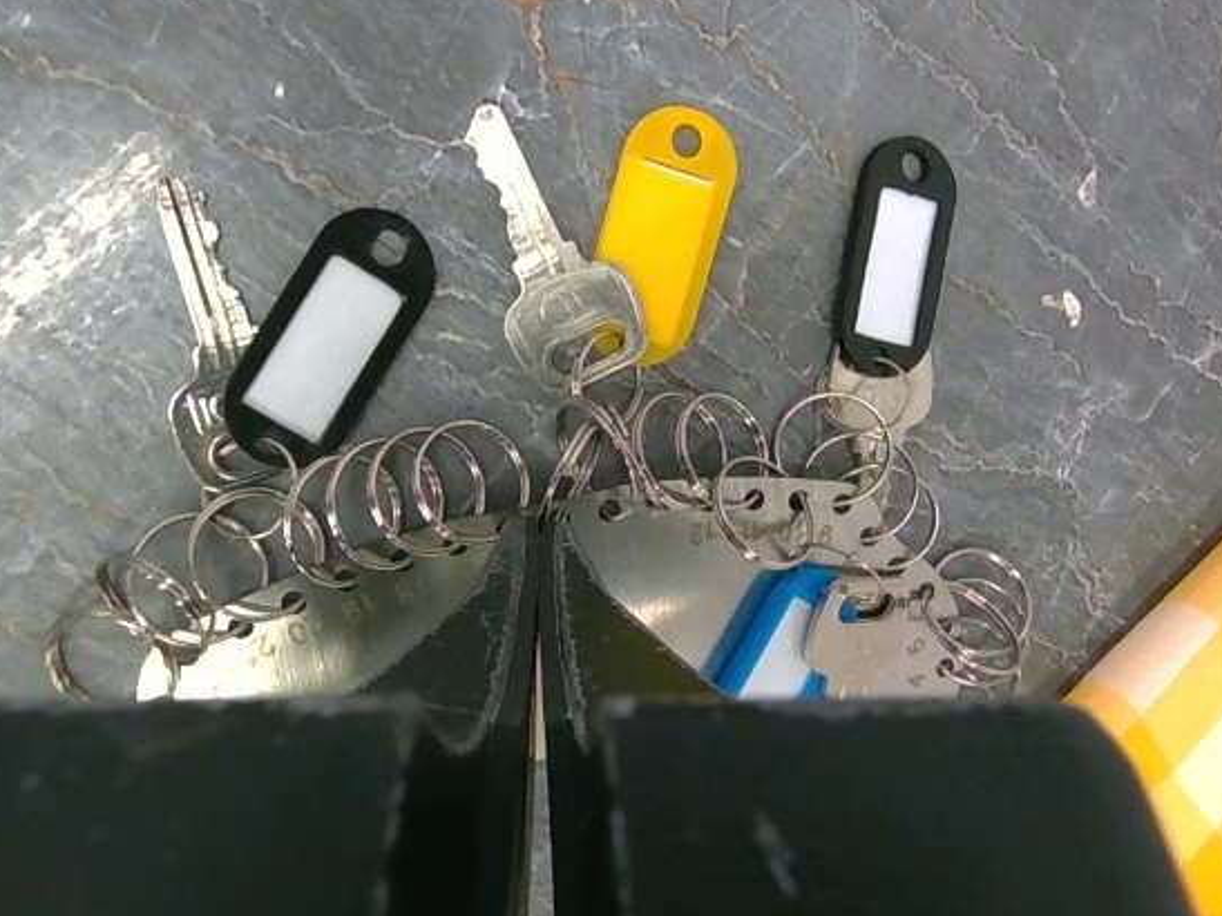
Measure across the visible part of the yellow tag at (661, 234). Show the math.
True span ≈ 2.1 cm
Opposite edges: (606, 218), (713, 249)
Span in the image = sqrt((713 - 606)^2 + (249 - 218)^2) = 111 px
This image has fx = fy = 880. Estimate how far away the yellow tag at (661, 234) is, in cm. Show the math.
Depth = focal length * true span / span in the image = 880 * 2.1 / 111 = 16.6 cm
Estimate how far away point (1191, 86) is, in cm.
19.0
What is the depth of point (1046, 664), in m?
0.196
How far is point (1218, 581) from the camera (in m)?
0.192
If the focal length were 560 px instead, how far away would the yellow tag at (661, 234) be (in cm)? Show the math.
Depth = focal length * true span / span in the image = 560 * 2.1 / 111 = 10.6 cm
